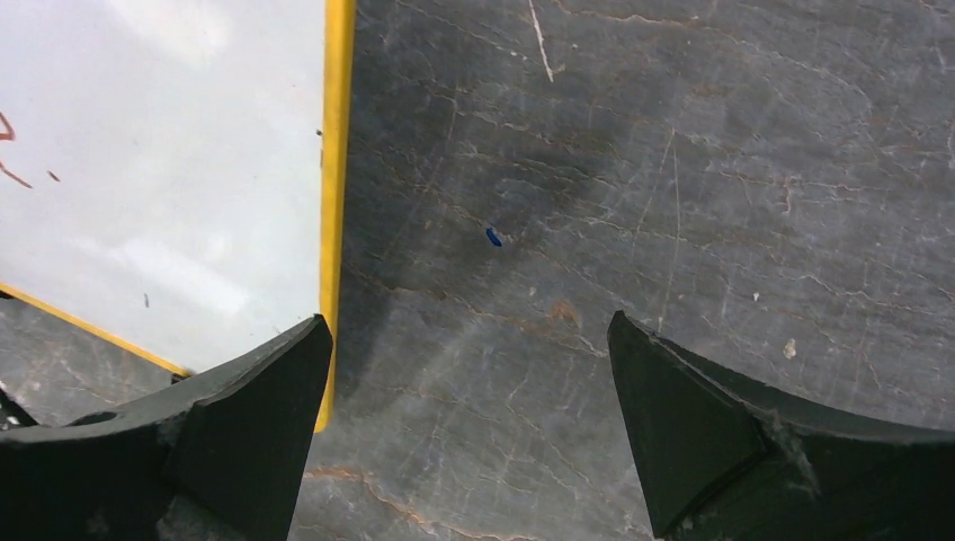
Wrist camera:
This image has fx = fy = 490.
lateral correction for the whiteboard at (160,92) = Left
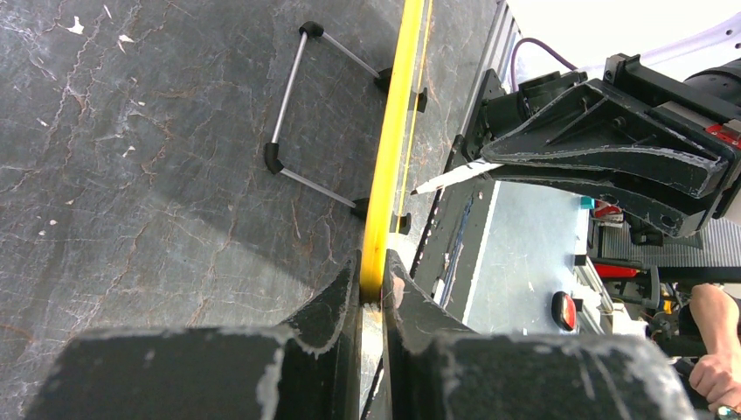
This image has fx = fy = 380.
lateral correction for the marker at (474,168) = Right
